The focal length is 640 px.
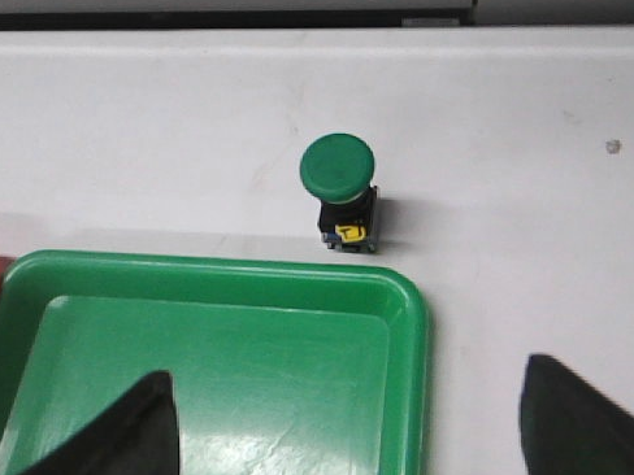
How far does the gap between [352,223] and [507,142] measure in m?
0.121

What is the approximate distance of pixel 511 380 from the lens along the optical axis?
334mm

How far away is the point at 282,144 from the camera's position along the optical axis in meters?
0.420

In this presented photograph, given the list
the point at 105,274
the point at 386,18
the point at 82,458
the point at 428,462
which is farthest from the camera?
the point at 386,18

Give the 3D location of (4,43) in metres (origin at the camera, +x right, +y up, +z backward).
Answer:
(-0.238, 0.148, -0.502)

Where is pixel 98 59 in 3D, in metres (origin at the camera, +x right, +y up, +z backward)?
(-0.160, 0.131, -0.479)

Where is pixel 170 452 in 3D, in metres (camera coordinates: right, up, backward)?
(-0.024, -0.036, -0.108)

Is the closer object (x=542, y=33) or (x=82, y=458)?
(x=82, y=458)

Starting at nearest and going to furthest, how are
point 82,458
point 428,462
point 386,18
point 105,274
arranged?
1. point 82,458
2. point 428,462
3. point 105,274
4. point 386,18

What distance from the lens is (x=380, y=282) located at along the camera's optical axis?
34.1 cm

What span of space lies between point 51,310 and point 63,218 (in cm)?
6.4

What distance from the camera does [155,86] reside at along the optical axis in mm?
460

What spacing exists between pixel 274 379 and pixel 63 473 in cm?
27.8

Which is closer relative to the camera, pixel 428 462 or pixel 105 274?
pixel 428 462

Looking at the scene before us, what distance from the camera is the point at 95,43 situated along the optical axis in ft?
1.595

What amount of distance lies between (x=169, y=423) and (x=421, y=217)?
0.290 m

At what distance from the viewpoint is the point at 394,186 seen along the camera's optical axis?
15.47 inches

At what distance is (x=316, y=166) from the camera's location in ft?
1.049

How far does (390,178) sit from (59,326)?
0.218 metres

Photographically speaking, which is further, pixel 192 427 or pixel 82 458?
pixel 192 427

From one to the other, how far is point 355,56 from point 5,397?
11.93 inches

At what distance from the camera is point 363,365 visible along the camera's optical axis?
0.350 meters

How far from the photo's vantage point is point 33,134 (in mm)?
459
